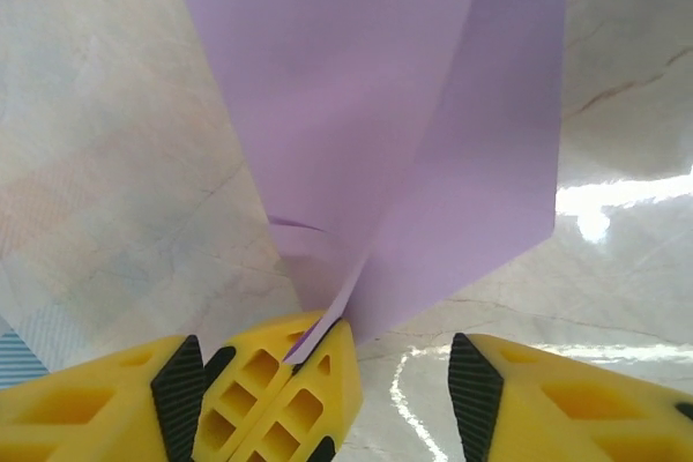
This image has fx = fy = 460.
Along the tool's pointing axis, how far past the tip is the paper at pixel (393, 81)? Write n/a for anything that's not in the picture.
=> 56mm.
